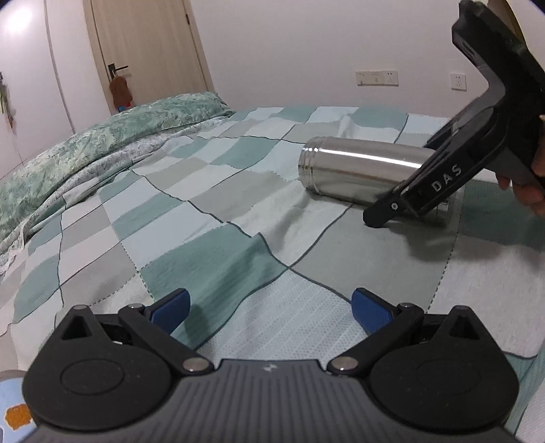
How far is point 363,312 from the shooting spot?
0.124 m

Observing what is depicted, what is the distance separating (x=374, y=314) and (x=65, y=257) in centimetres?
37.8

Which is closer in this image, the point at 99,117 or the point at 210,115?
the point at 210,115

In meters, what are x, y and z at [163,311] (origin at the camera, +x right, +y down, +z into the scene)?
(-0.052, 0.041, 0.108)

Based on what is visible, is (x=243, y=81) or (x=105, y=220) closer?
(x=105, y=220)

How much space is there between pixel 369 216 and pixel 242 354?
132 mm

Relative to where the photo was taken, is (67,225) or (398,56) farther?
(398,56)

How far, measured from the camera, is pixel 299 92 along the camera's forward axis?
1.560 meters

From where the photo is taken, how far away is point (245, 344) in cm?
13.6

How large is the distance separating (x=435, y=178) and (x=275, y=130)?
389 mm

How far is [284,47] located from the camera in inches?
54.68

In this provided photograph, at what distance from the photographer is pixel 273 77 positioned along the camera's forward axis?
1.604 metres

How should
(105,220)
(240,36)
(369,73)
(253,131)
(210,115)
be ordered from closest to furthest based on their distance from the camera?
(105,220)
(253,131)
(210,115)
(369,73)
(240,36)

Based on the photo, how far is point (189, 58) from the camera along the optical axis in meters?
1.713

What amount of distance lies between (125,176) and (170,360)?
560 mm

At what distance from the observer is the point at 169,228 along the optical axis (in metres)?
0.270

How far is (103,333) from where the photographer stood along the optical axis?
0.064m

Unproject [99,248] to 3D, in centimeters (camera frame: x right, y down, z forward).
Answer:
(-22.1, 2.9, 26.9)

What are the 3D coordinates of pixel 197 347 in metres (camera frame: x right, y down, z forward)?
(-0.047, 0.074, 0.139)

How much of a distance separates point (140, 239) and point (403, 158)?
276 mm

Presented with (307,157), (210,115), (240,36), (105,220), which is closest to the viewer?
(307,157)

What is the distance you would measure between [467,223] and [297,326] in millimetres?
167

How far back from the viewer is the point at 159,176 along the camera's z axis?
44.5cm
